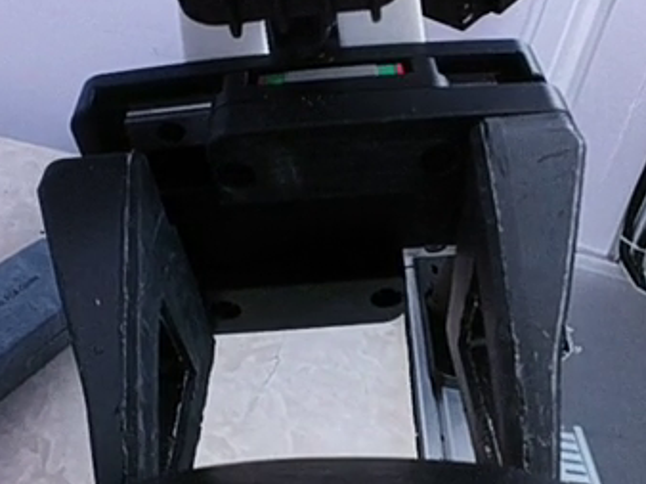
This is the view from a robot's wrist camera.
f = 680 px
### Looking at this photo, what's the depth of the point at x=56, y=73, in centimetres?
69.5

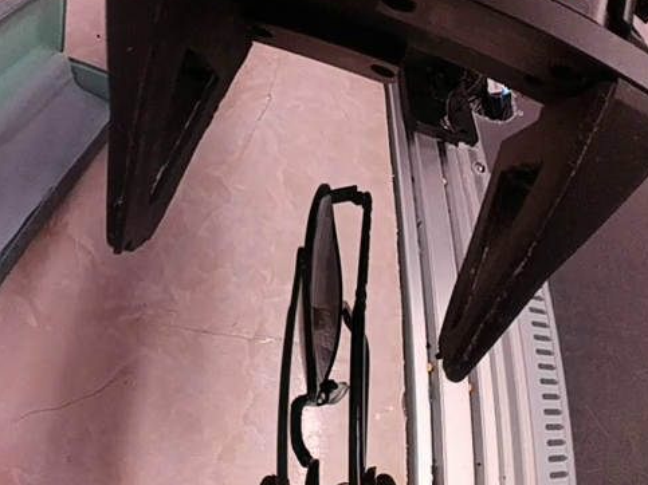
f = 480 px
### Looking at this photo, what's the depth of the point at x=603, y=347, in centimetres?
33.2

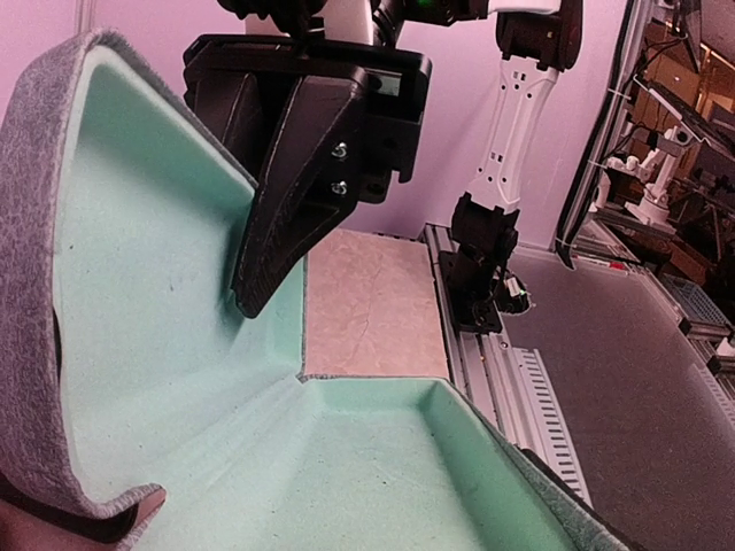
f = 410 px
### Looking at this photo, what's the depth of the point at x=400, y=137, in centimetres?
14.7

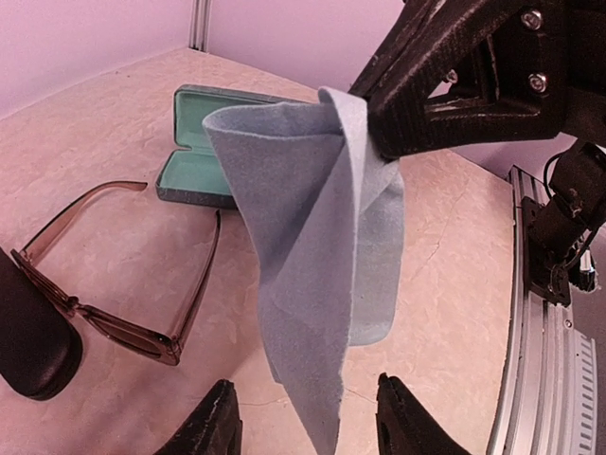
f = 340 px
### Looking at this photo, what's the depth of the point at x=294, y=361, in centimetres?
9.8

